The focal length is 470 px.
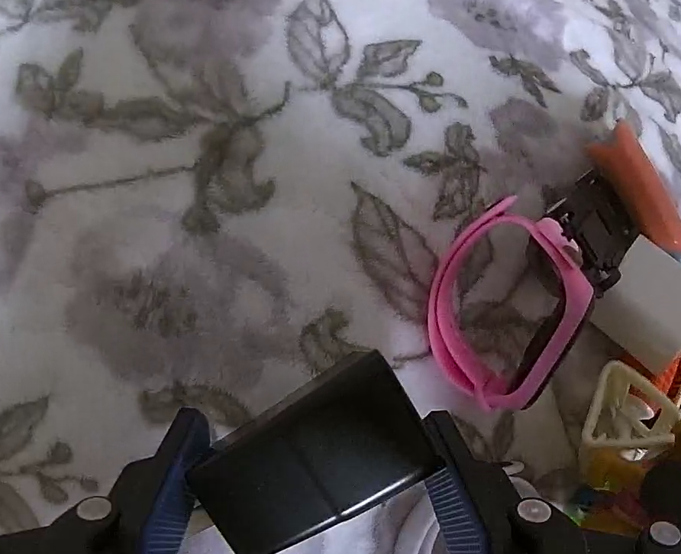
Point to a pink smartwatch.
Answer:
(502,318)

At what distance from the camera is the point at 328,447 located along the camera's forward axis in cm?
9.3

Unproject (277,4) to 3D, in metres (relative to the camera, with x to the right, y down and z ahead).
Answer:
(-0.024, -0.112, 0.169)

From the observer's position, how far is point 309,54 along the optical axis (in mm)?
168

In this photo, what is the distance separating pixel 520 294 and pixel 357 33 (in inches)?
4.84

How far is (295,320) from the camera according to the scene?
150 millimetres

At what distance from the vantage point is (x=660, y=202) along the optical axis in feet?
0.548

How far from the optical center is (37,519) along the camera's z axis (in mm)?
118

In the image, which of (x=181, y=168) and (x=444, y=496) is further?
(x=181, y=168)

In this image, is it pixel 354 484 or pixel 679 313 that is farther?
pixel 679 313

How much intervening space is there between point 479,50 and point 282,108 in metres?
0.098

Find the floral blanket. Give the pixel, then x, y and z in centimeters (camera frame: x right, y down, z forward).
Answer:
(70, 137), at (-9.4, -5.0, 14.1)

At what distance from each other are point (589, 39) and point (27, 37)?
0.267m

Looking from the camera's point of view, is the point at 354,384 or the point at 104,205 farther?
the point at 104,205

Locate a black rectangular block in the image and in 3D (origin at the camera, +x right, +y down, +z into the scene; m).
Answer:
(312, 471), at (-0.005, 0.041, 0.092)

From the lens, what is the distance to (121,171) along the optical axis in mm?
144

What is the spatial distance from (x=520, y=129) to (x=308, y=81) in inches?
3.63

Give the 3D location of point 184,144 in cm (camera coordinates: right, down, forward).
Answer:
(-5.3, -4.6, 15.1)

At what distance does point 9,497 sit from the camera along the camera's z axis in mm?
117

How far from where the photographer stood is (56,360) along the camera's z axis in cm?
12.9
